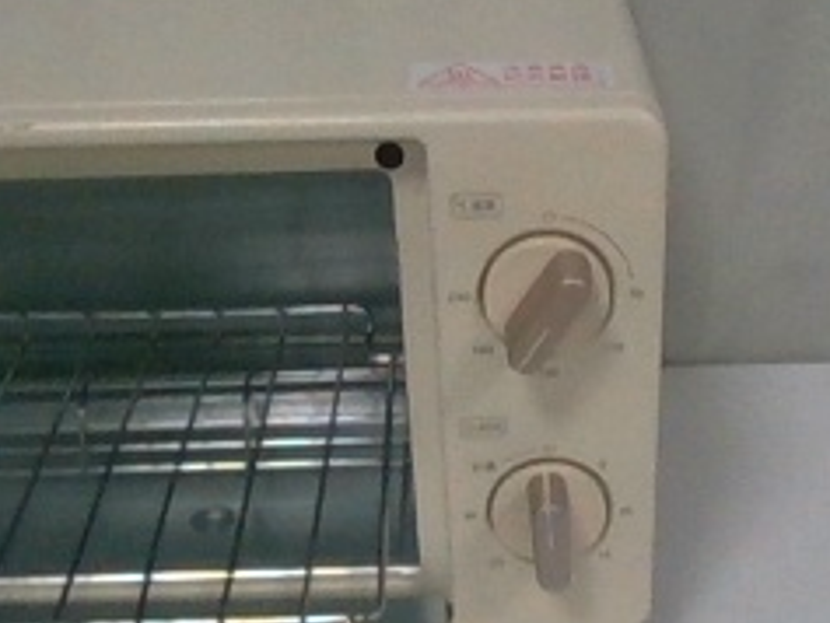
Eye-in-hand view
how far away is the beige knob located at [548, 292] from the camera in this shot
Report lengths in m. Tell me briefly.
Around 0.346 m.
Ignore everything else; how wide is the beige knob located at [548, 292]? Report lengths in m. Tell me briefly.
It's about 0.032 m across.
